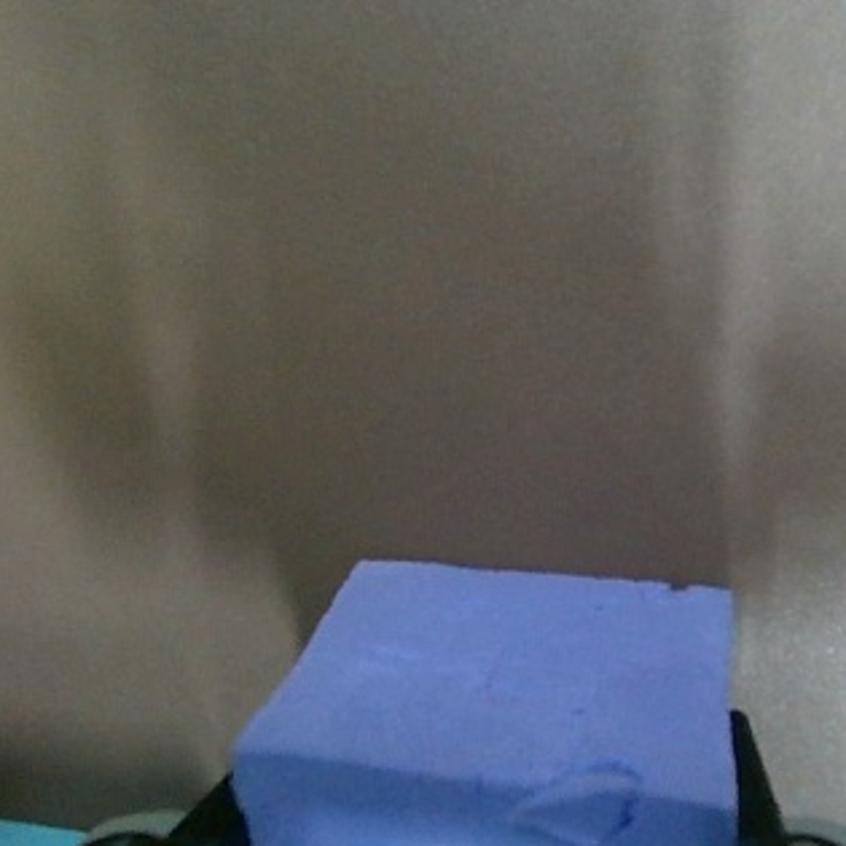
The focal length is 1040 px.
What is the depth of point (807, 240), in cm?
15.3
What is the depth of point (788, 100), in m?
0.148
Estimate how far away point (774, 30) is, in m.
0.146
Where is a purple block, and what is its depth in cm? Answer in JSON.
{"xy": [490, 777], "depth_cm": 11.8}
